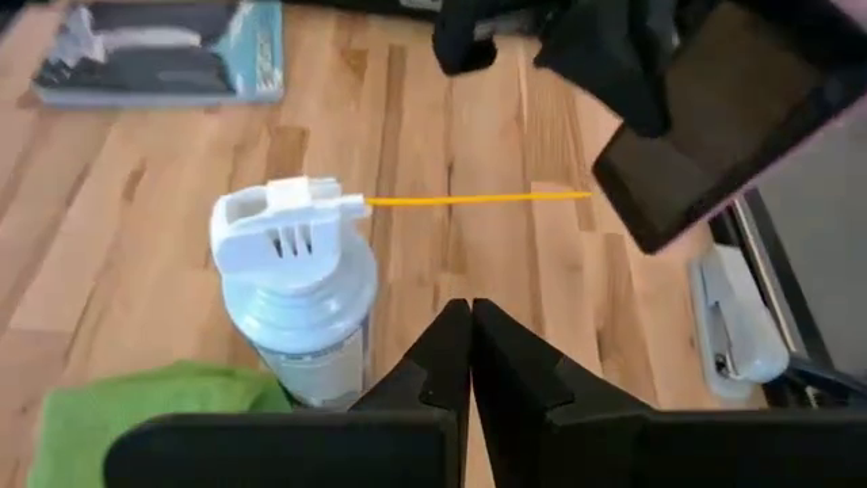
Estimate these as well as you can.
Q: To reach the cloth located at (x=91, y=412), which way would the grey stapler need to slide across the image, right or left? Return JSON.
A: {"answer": "left"}
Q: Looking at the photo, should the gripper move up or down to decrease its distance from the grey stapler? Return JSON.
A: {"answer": "down"}
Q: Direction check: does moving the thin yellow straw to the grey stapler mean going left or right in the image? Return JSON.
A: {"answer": "right"}
